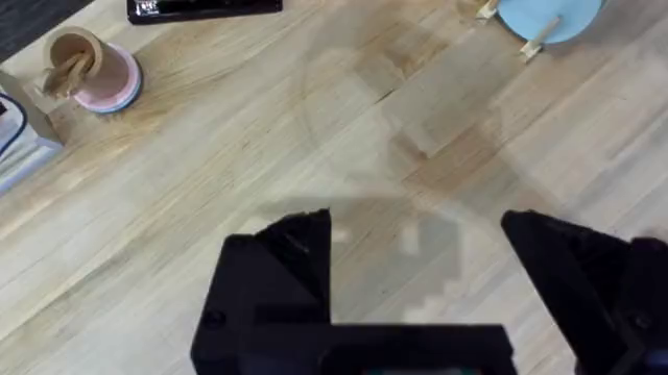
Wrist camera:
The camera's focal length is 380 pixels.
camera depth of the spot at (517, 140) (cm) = 45
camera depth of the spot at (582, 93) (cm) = 46
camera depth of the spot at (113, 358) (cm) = 41
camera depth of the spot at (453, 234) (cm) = 43
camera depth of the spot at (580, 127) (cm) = 45
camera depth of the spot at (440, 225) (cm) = 43
